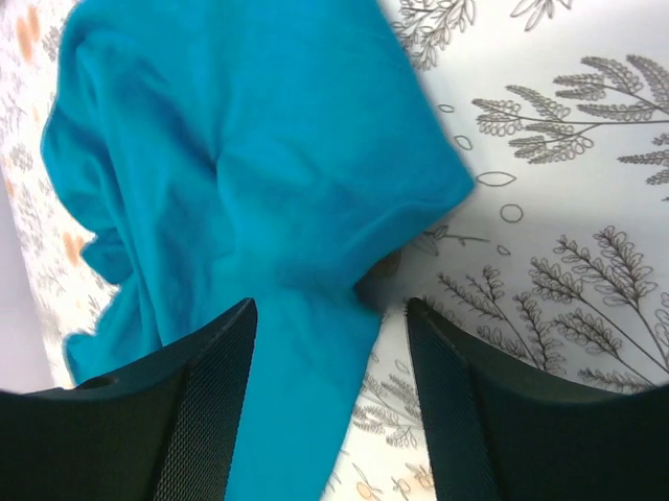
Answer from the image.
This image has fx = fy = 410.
Q1. From where the camera is, is the spot at x=336, y=257 the more distant one compared to the spot at x=152, y=409? Format: JSON
A1. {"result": true}

Q2. I want to know how far the spot at x=255, y=70 is from the camera. (in millimetres) Format: JSON
A2. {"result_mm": 178}

Q3. Where along the depth axis is the spot at x=341, y=266, counting from the camera, in millimetres? Format: JSON
A3. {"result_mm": 156}

Q4. Find the depth of the spot at x=626, y=302. (in millimetres) Format: JSON
A4. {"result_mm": 106}

Q5. How far is it from the spot at x=341, y=266 over to the spot at x=336, y=257, in millimetres? Format: JSON
A5. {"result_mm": 4}

Q6. Is it the spot at x=648, y=182 or the spot at x=486, y=468 that's farther from the camera? Format: JSON
A6. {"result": "spot at x=648, y=182"}

Q7. If you measured straight from the spot at x=648, y=182 to the spot at x=255, y=70 with a ruler, what would you get, in millimetres? Format: JSON
A7. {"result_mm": 150}

Q8. Roughly how far is the spot at x=486, y=468 from the spot at x=626, y=302 in the actual scene, in millimetres? Format: JSON
A8. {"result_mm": 65}

